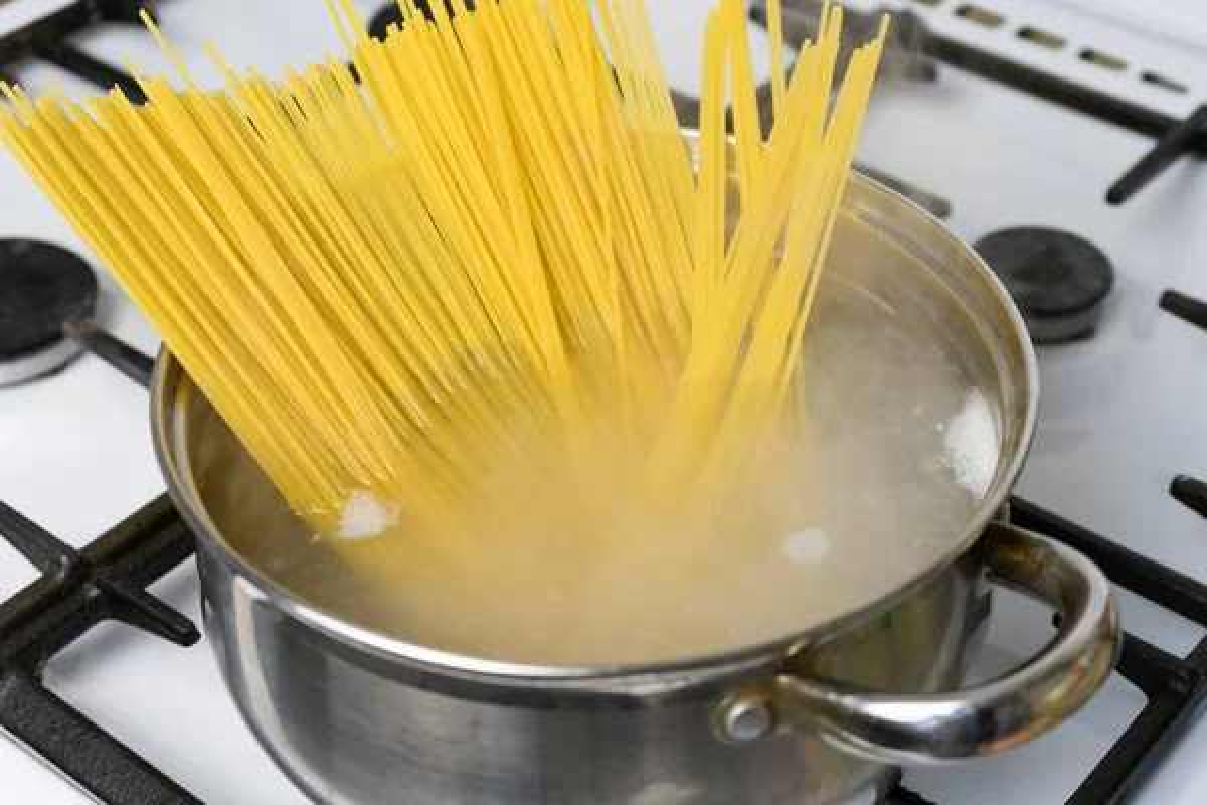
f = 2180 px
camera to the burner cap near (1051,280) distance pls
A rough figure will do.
76 cm
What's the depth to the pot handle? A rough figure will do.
51 cm
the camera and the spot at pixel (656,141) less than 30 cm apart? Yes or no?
No
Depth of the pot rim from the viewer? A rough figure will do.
50 cm
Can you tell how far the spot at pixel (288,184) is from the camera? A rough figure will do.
61 cm
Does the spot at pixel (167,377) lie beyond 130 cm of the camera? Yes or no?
No
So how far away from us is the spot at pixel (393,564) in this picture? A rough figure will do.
61 cm
